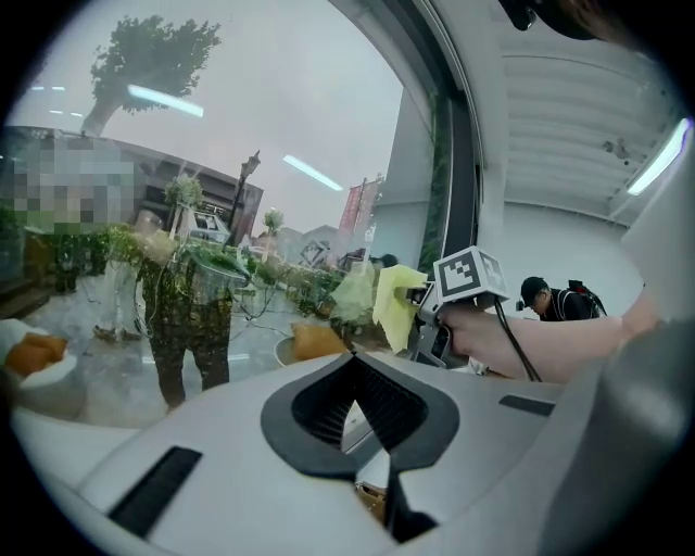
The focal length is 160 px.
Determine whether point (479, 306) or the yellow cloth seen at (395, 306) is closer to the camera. point (479, 306)
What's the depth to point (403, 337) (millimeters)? approximately 302 millimeters
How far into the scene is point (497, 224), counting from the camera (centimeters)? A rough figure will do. approximately 122 centimeters
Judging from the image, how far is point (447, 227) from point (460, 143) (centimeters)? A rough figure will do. approximately 56 centimeters
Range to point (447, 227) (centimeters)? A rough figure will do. approximately 71 centimeters
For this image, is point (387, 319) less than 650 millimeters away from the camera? yes
